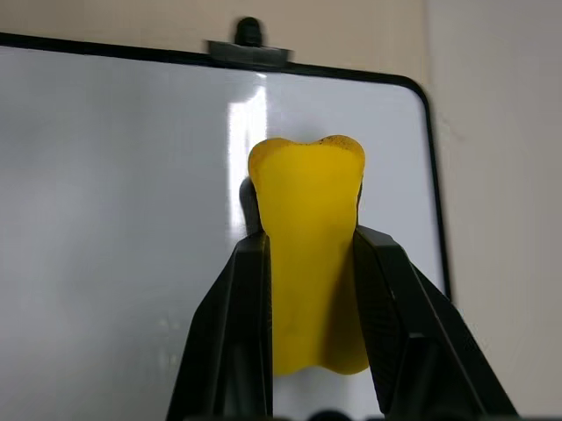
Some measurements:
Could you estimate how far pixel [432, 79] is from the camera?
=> Looking through the camera, pixel [432, 79] is about 5.8 inches away.
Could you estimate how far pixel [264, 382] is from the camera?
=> Looking through the camera, pixel [264, 382] is about 2.5 inches away.
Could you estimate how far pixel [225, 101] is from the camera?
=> Looking through the camera, pixel [225, 101] is about 4.8 inches away.
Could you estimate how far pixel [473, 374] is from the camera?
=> Looking through the camera, pixel [473, 374] is about 2.3 inches away.
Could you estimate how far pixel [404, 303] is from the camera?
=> Looking through the camera, pixel [404, 303] is about 2.6 inches away.
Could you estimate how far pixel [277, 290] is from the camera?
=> Looking through the camera, pixel [277, 290] is about 3.6 inches away.
